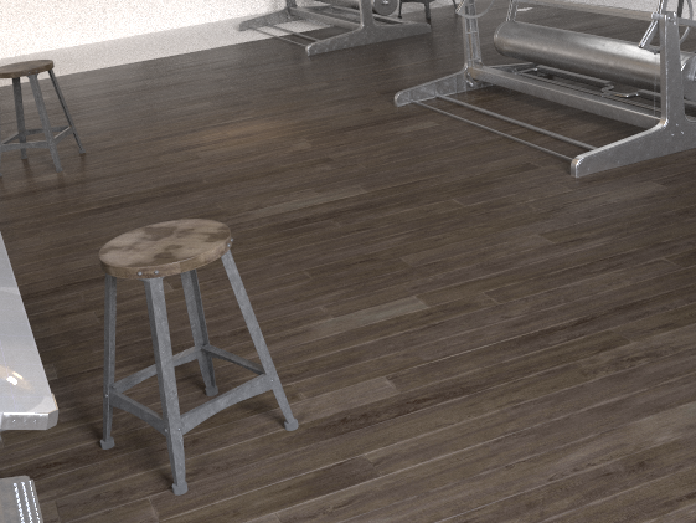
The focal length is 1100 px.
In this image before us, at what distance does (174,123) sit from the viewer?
615cm

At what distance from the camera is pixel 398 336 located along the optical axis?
3193 mm

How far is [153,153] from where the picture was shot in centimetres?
557

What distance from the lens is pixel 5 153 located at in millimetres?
5962

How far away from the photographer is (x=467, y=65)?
596cm

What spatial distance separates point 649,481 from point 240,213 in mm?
2426

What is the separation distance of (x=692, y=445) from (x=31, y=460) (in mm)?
1576

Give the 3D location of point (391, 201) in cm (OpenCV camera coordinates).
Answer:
(17, -24, 436)

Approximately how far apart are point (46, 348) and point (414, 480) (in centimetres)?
143

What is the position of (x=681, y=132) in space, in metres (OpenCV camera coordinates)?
(1.37, -0.53, 4.49)

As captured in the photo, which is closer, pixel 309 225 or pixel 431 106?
pixel 309 225

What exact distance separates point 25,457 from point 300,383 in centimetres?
72

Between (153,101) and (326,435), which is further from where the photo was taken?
(153,101)

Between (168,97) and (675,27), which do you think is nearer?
(675,27)

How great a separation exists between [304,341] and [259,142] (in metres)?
2.44

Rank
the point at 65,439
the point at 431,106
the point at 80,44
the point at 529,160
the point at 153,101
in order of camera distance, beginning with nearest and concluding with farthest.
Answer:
the point at 65,439 < the point at 529,160 < the point at 431,106 < the point at 153,101 < the point at 80,44

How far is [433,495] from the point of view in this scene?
2.43 meters

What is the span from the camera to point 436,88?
5946mm

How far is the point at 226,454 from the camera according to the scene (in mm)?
2700

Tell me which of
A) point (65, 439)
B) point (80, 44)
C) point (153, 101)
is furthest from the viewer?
point (80, 44)

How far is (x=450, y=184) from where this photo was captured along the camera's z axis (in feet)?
14.7

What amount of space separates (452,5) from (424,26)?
1.29 m

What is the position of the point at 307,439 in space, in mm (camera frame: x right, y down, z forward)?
(-99, 425, 2715)
